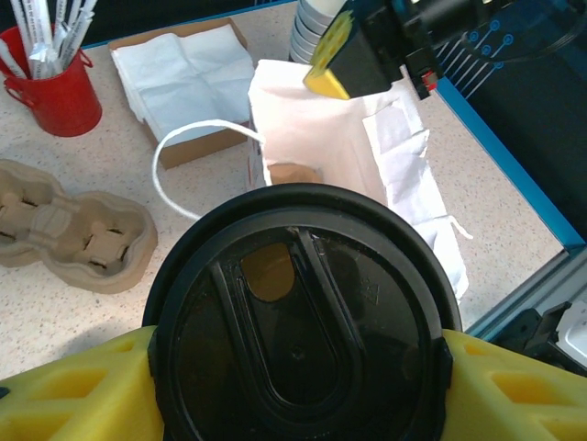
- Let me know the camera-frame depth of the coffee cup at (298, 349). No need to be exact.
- 9 centimetres
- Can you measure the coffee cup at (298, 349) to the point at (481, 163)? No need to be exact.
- 71 centimetres
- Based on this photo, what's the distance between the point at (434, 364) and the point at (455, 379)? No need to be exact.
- 1 centimetre
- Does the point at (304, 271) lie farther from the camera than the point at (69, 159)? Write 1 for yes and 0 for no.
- 0
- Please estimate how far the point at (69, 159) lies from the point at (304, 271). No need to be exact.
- 54 centimetres
